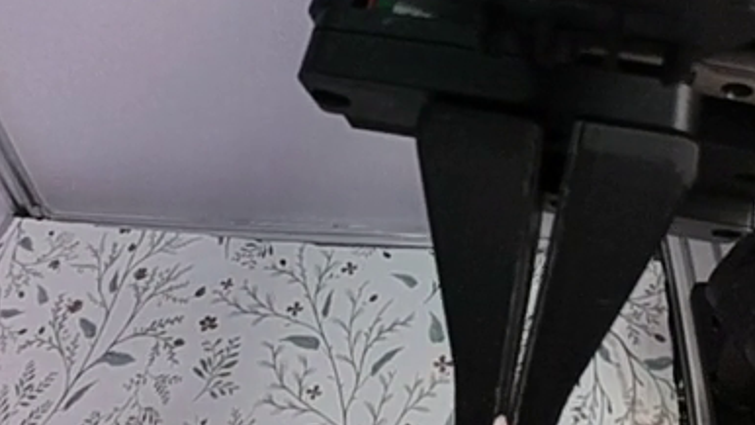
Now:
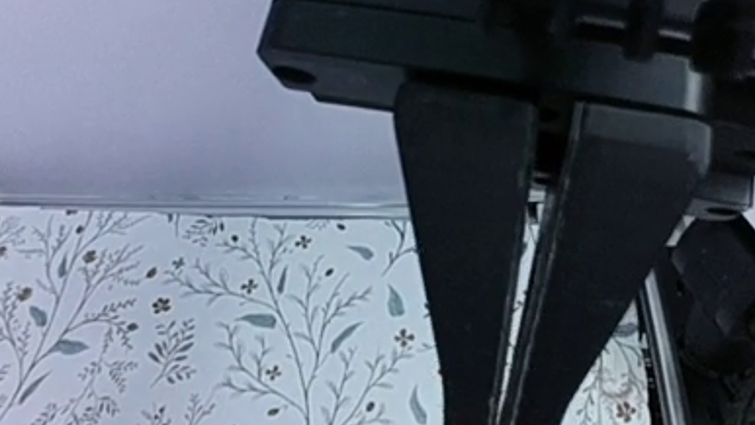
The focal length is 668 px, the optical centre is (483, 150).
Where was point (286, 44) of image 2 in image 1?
[323, 69]
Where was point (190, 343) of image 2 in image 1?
[235, 361]
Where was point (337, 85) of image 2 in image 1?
[368, 108]
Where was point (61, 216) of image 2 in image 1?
[114, 234]
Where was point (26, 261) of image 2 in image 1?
[78, 275]
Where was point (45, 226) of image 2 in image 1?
[99, 242]
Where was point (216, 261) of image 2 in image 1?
[263, 283]
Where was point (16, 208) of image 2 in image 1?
[71, 224]
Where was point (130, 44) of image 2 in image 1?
[187, 71]
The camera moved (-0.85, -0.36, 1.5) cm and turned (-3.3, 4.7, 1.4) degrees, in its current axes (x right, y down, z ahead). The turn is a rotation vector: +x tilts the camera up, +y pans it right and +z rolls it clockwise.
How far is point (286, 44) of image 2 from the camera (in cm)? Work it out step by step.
In image 1: (323, 69)
Lens distortion: small
Without the rotation = (323, 69) rotated by (3.3, -4.7, -1.4) degrees = (260, 32)
Disparity in x = 260 − 286 = -26 px
Pixels from centre = 260 − 483 = -223 px
Depth = (focal length × move right − pixels from centre × move ahead) / disparity = (668 × (-0.85) − (-223) × 1.5) / (-26) = (-567.8 − (-334.5)) / (-26) = -233.3 / (-26) = 9.0 cm
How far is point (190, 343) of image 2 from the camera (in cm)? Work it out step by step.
In image 1: (235, 361)
Lens distortion: too large to triangulate
Depth by eye ≈ 47.7 cm
